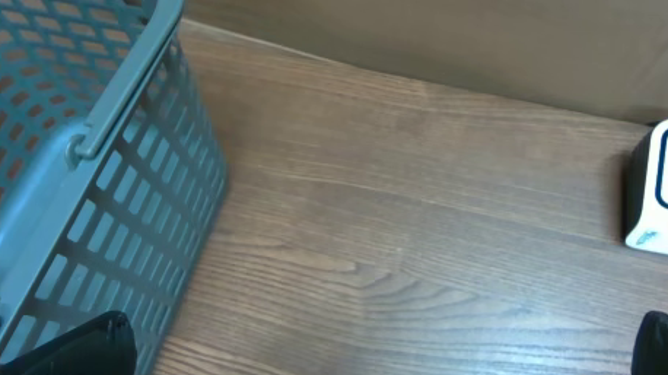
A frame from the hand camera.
* **distance camera to the spot at <290, 151>:** 0.592 m
* **the spot at <241, 21> z distance from camera:** 0.662 m
* **camera range to the spot at <503, 132>:** 0.570 m
* **the spot at <337, 264> depth:** 0.525 m
* **front-most of the spot at <123, 261>, the spot at <550, 121>:** the spot at <123, 261>
* **the spot at <527, 132> depth from viewpoint:** 0.567 m
* **Distance (the spot at <290, 151>, the spot at <503, 132>):** 0.265 m
* **the spot at <337, 264> to the spot at <550, 121> straight line:** 0.317 m
